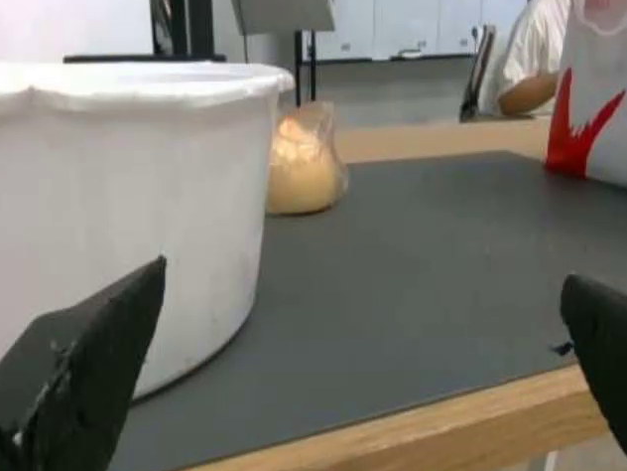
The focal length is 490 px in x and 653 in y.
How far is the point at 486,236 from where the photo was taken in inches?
15.23

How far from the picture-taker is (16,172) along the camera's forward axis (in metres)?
0.167

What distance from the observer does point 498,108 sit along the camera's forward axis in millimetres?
2091

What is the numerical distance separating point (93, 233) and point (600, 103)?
0.468m

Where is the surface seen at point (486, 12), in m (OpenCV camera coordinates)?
(1.142, -1.091, 3.215)

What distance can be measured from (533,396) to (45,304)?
216 millimetres

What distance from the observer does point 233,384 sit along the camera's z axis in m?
0.230

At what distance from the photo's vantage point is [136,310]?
109 millimetres

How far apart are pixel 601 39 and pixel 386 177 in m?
0.227

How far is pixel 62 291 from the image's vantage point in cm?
19.0

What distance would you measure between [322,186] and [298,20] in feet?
5.220

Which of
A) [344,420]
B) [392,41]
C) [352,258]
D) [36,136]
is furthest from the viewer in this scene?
[392,41]

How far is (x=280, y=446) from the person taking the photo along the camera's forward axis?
0.197 metres

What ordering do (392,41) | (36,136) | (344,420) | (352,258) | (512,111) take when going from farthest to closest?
1. (392,41)
2. (512,111)
3. (352,258)
4. (344,420)
5. (36,136)

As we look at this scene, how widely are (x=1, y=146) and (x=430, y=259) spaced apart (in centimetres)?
26.8

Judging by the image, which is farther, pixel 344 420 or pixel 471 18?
pixel 471 18

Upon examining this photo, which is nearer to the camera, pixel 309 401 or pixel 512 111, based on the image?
pixel 309 401

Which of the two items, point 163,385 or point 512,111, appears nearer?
point 163,385

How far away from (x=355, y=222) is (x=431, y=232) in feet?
0.209

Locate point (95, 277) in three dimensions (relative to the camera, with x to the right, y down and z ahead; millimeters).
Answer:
(-87, 13, 194)

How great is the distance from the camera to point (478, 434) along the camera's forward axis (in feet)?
0.694

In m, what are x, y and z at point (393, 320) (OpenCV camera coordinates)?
(0.047, 0.037, 0.276)

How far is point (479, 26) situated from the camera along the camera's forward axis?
3.211 meters
